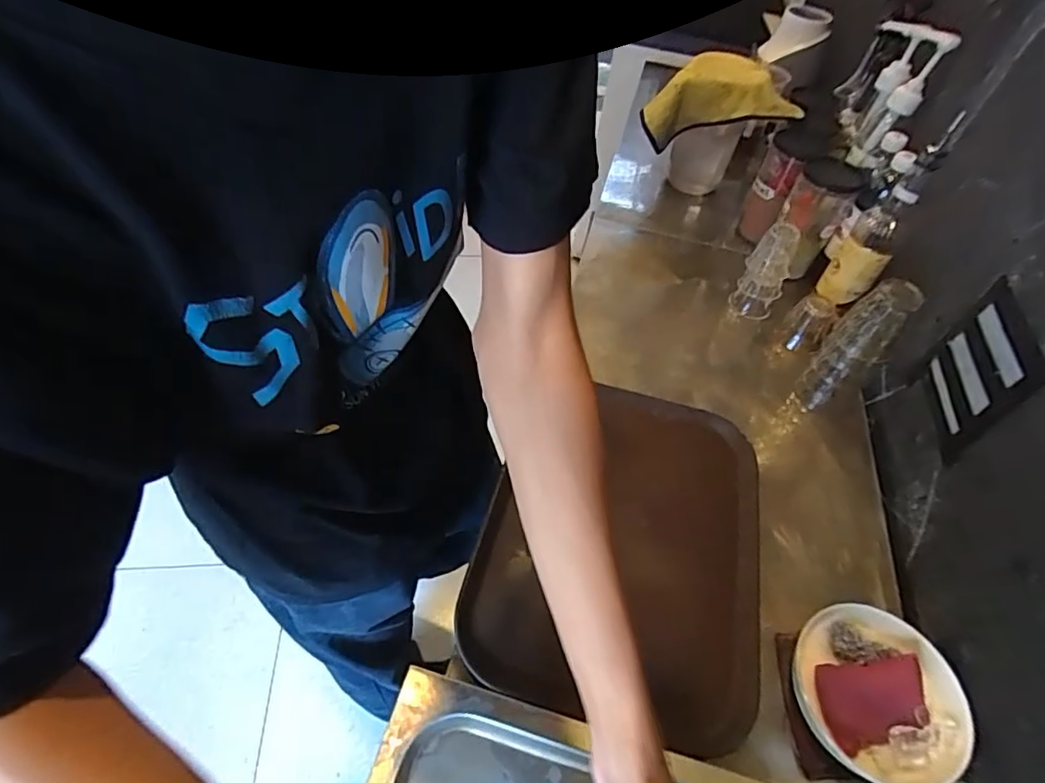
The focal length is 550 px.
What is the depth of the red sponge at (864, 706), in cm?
49.8
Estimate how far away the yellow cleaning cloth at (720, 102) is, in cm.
96.0
